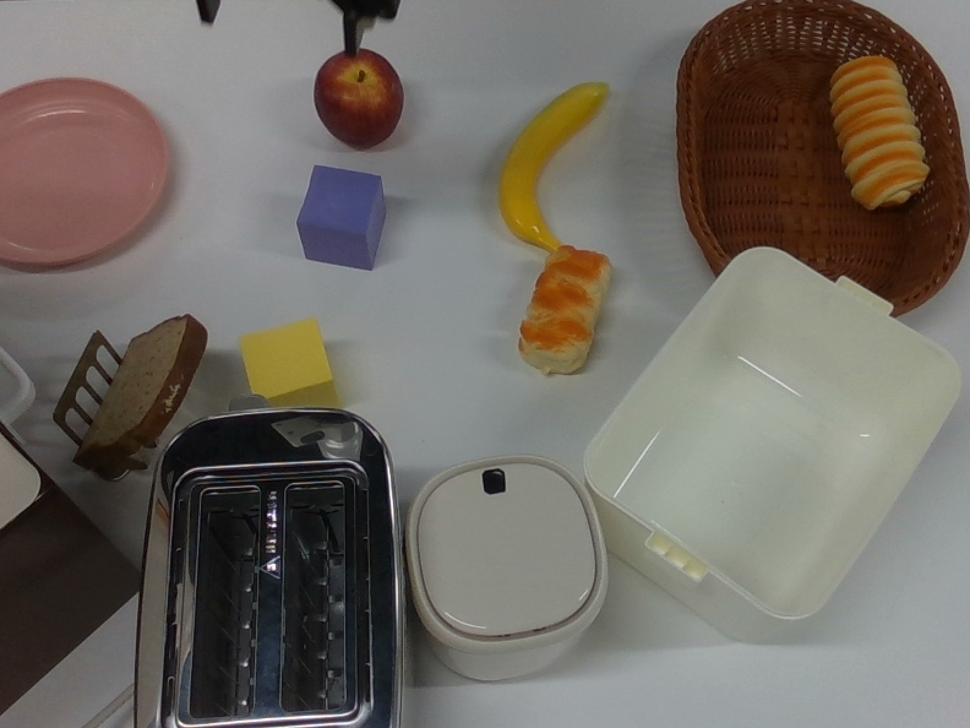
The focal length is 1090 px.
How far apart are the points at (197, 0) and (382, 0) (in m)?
0.122
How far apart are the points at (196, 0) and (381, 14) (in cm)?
12.0
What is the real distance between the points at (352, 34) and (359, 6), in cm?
2.7
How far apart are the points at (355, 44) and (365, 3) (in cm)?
3.9
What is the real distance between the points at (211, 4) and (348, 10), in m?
0.097
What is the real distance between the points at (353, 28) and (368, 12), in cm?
1.9
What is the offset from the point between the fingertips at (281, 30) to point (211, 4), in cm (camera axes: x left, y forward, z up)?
4.1, -1.4, 1.1
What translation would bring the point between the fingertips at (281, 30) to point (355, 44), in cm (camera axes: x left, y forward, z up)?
-4.9, -1.2, -1.3
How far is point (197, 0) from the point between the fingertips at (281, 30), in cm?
5.4
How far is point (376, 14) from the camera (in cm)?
64.7
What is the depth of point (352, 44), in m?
0.680
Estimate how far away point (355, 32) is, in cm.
67.4
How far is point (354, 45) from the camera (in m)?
0.685
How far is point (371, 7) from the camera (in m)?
0.642
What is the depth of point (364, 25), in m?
0.666
